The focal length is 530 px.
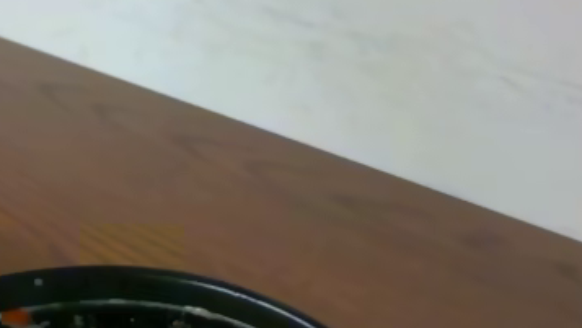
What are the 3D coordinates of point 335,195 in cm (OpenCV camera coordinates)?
(4.5, 3.3, 54.4)

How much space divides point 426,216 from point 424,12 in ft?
0.677

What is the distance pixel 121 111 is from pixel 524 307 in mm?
465

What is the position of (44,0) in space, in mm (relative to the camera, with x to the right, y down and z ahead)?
(-323, -213, 702)

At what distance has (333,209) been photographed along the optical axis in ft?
1.690

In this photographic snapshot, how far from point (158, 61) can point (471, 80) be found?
0.374 m

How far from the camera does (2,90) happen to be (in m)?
0.599

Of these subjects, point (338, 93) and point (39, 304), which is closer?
point (39, 304)

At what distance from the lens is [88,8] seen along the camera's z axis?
68.1 cm

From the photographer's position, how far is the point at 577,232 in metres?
0.569

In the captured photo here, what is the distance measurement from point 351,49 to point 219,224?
0.252m

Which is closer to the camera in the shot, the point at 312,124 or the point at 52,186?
the point at 52,186

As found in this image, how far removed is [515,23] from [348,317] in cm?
33.4

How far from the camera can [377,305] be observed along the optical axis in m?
0.400

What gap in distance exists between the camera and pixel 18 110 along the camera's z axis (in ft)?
1.845

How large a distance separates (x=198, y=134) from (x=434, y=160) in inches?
10.52

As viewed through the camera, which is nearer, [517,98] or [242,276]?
[242,276]

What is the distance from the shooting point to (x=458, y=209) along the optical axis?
1.879ft

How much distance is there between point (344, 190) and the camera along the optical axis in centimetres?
55.9

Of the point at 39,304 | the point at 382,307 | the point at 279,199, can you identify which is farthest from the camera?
the point at 279,199

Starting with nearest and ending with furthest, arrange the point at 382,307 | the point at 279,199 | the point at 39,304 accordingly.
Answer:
the point at 39,304
the point at 382,307
the point at 279,199

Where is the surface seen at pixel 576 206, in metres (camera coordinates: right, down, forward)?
(0.303, 0.046, 0.561)

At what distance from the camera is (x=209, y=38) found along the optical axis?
2.088ft
